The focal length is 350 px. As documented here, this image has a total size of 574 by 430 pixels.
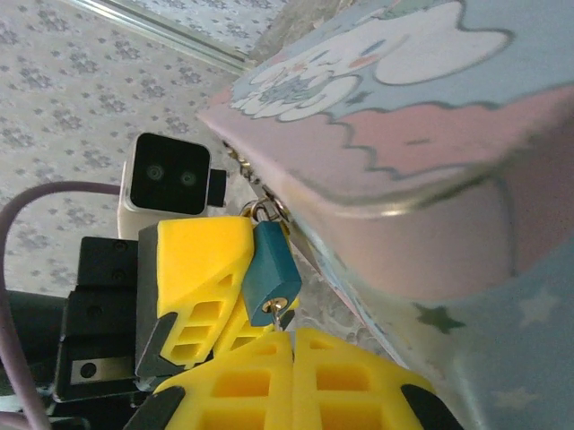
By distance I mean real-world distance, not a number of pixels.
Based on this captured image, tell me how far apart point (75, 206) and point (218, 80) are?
0.401 meters

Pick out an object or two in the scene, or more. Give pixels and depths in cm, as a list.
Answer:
- padlock (269, 270): 10.6 cm
- key (276, 317): 11.2 cm

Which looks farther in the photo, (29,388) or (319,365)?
(29,388)

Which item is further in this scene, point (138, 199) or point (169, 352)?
point (138, 199)

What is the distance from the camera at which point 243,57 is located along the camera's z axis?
78.4 cm

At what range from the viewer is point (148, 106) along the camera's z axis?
724 millimetres

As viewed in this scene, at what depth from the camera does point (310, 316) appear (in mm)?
290

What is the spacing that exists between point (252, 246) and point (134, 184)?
10.0 cm

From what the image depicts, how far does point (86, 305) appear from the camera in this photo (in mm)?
149

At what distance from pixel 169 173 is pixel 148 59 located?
25.73 inches

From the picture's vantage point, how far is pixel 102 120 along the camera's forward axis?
687mm

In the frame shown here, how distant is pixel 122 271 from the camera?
0.526ft

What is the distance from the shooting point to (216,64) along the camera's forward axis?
78.7 centimetres

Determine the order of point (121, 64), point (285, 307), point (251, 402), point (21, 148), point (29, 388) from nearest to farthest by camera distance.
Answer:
point (251, 402)
point (285, 307)
point (29, 388)
point (21, 148)
point (121, 64)

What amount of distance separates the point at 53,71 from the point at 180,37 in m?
0.253

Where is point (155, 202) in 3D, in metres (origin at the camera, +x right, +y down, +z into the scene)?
(-0.071, -0.007, 0.187)

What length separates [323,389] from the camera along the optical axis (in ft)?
0.238

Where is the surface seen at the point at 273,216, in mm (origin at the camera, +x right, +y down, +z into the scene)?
(-5, 0, 117)
